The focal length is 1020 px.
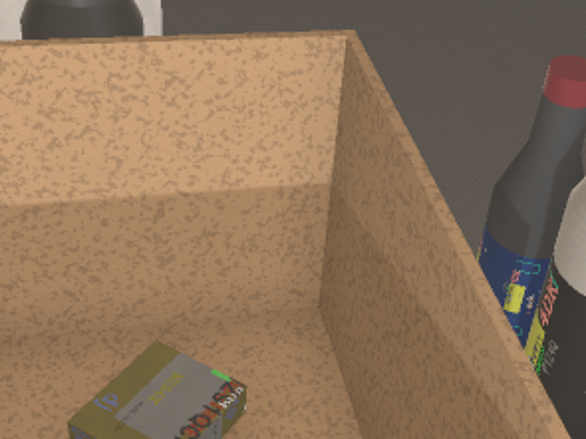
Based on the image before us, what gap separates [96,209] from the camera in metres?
0.641

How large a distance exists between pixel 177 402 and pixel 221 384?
30 millimetres

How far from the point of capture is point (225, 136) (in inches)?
24.68

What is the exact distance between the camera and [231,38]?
58.8 cm

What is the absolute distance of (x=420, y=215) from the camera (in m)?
0.494

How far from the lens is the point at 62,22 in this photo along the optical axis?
631 millimetres

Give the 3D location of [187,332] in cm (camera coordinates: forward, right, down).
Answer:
(70.5, -7.2, 7.8)

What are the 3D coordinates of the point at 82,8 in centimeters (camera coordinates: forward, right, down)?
(62.9, -12.7, -12.7)

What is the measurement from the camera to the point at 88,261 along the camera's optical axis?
66.5 cm

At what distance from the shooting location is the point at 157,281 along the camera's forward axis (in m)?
0.687

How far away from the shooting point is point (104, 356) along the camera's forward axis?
2.241 ft

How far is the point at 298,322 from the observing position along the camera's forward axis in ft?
2.359

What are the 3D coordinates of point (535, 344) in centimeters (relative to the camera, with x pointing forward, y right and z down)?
(58.8, 14.2, 7.4)
